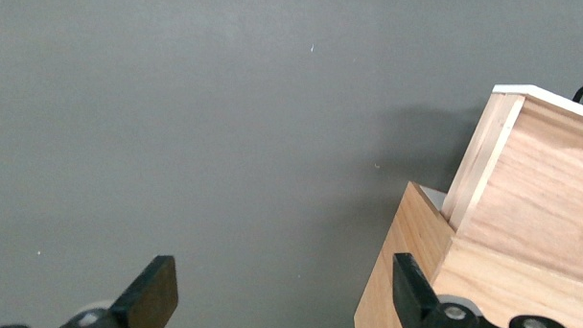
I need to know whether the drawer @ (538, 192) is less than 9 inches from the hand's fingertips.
nope
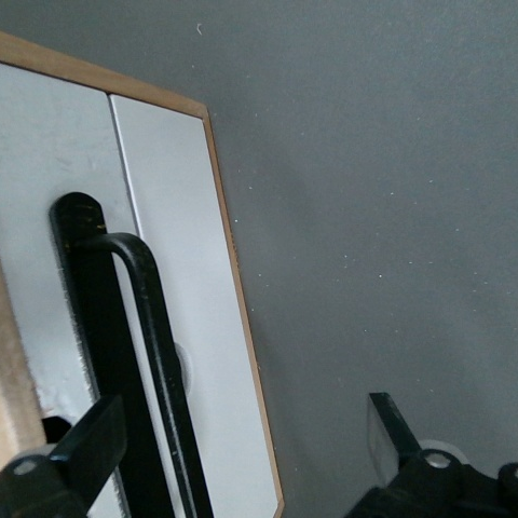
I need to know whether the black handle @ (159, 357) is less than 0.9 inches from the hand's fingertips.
nope
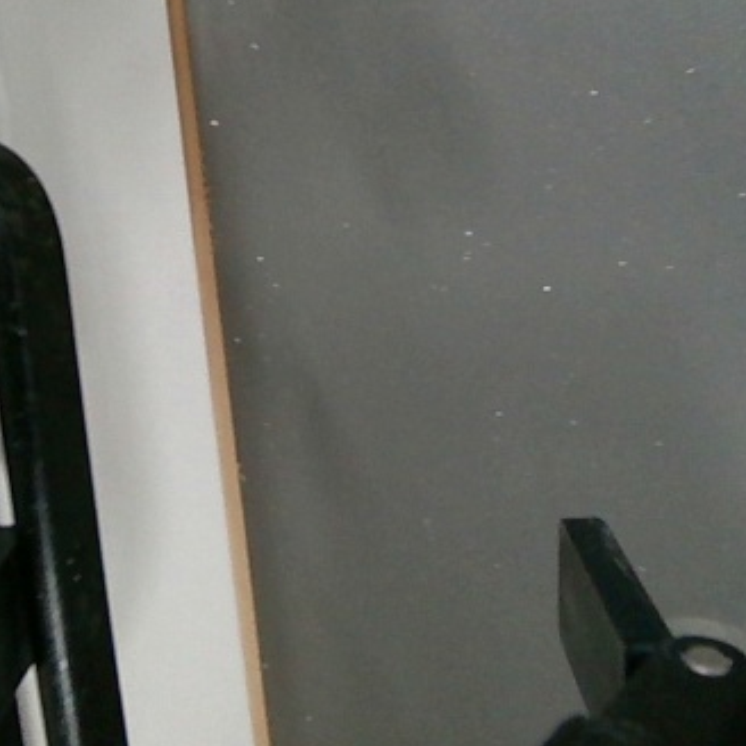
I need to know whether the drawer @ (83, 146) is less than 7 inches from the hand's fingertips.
yep
